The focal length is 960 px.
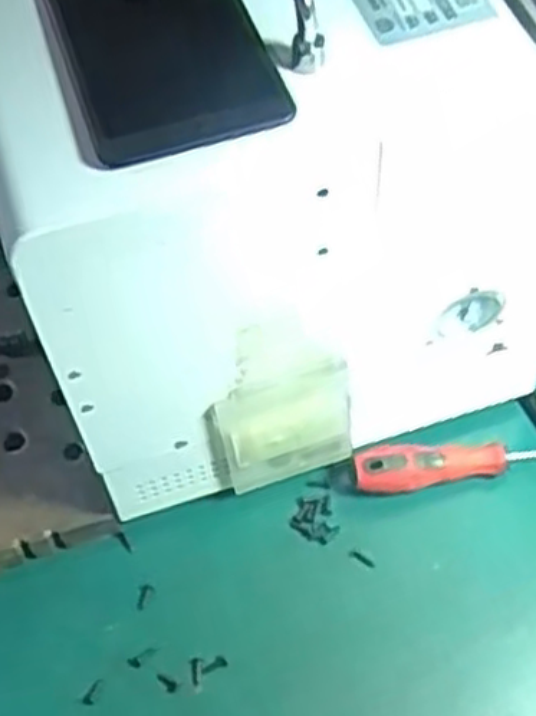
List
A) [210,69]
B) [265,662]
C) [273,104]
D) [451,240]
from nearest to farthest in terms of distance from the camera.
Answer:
[273,104] → [451,240] → [265,662] → [210,69]

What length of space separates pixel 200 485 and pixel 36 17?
11.65 inches

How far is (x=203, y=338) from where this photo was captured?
0.50m

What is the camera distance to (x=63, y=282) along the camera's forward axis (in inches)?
17.32

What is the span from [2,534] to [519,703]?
1.130 feet

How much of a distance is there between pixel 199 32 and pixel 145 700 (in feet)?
1.35

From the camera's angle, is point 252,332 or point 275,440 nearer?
point 252,332

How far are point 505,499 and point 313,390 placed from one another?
16.7 cm

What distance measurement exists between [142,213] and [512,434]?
1.229 feet

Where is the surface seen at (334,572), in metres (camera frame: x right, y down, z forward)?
(0.043, 0.141, 0.617)

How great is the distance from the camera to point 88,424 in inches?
20.93

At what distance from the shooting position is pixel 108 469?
1.890 ft

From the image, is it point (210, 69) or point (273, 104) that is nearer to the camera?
point (273, 104)

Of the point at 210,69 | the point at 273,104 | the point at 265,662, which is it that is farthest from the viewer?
the point at 210,69

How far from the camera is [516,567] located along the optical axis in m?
0.61

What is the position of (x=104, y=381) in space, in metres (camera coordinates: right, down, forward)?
(-0.085, 0.013, 0.505)

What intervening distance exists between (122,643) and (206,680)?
5.9cm

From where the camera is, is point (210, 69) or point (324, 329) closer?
point (324, 329)

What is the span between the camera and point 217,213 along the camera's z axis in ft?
1.41

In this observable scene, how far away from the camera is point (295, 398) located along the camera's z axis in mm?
570

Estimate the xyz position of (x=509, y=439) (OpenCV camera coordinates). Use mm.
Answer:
(175, 59, 690)

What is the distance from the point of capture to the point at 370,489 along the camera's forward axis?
63.9 centimetres

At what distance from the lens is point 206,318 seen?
1.606ft
